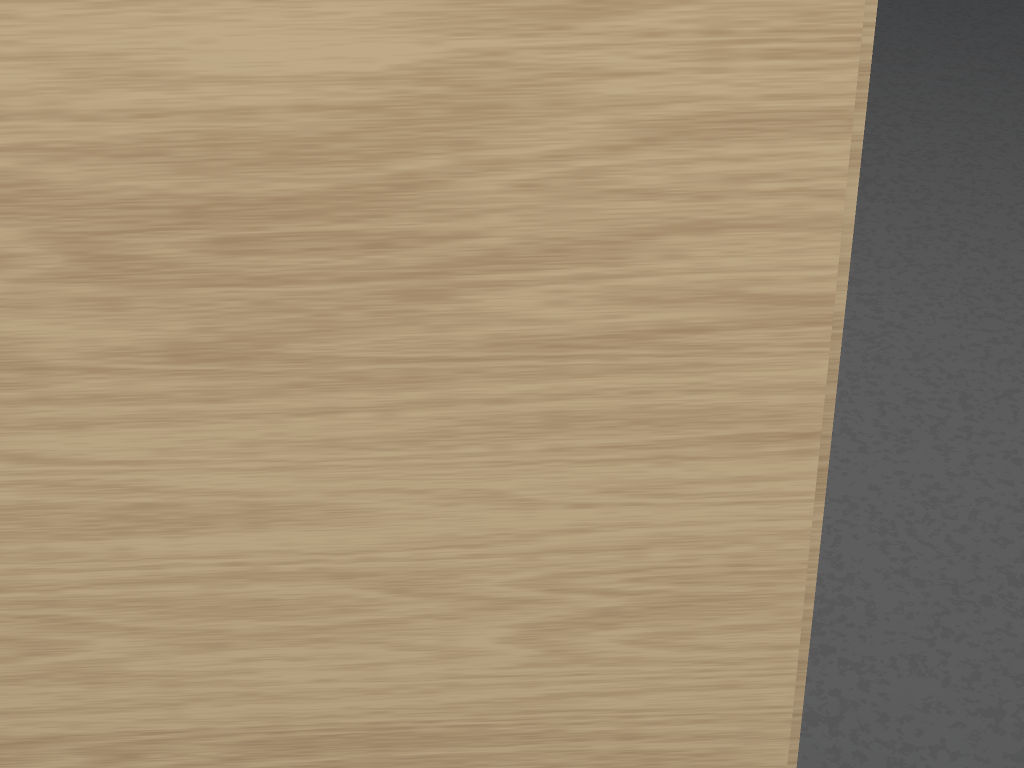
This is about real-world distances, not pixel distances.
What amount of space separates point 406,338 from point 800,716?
282 millimetres

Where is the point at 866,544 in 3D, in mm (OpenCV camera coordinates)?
(278, 126, 1320)

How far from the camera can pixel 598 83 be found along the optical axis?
2.082 ft

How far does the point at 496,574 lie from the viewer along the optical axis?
0.75 meters

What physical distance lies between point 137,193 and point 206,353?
0.07 meters

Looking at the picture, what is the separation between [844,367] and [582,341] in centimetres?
90.4

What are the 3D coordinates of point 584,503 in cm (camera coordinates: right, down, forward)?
(3.2, 5.2, 73.4)

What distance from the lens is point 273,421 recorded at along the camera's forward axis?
70.6cm

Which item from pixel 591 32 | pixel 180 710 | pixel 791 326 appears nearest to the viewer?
pixel 591 32

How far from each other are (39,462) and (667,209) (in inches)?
11.17

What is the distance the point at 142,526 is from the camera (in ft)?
2.40

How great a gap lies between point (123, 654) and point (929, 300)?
1.09 meters

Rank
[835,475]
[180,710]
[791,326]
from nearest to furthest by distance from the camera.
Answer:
1. [791,326]
2. [180,710]
3. [835,475]

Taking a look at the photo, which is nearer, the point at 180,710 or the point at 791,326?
the point at 791,326

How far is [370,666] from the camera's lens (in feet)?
2.55

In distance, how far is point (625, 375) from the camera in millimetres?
702

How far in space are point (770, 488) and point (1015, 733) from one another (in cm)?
49.9

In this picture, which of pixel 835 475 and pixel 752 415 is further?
pixel 835 475

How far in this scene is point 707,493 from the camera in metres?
0.73

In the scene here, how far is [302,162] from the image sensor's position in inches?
25.43

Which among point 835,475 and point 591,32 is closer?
point 591,32

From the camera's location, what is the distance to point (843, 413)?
1484mm

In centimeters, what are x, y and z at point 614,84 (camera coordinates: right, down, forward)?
(3.9, -11.3, 63.5)
